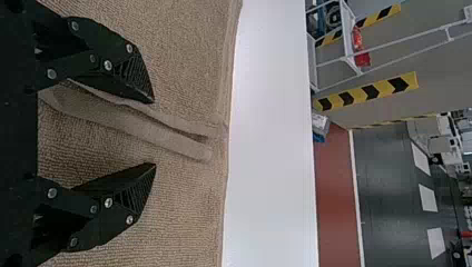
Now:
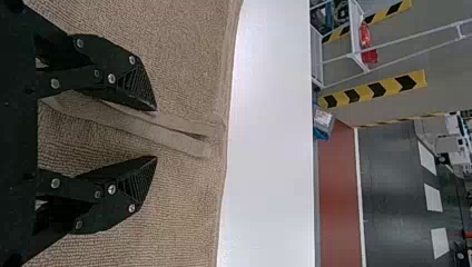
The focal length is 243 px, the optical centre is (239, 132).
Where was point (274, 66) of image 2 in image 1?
[273, 68]
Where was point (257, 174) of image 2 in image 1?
[260, 175]
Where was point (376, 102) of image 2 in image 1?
[370, 105]
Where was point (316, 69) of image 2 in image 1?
[311, 73]
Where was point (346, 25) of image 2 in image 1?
[339, 29]
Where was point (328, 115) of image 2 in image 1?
[324, 117]
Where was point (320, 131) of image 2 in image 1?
[315, 134]
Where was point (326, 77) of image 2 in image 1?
[320, 80]
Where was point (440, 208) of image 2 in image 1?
[435, 208]
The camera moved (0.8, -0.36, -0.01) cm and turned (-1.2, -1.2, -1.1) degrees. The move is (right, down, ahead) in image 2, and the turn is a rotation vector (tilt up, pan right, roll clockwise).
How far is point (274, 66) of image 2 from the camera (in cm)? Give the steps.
In image 1: (273, 68)
Lens distortion: small
With the camera's turn undone = (273, 68) rotated by (1.2, 1.2, 1.1) degrees = (280, 63)
Shift in x = 280 − 274 = 6 px, too small to triangulate
Depth by eye ≈ 36.6 cm
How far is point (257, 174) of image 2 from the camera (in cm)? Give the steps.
In image 1: (260, 175)
Lens distortion: small
With the camera's turn undone = (260, 175) rotated by (1.2, 1.2, 1.1) degrees = (264, 170)
Shift in x = 264 − 257 = 7 px, too small to triangulate
Depth by eye ≈ 30.3 cm
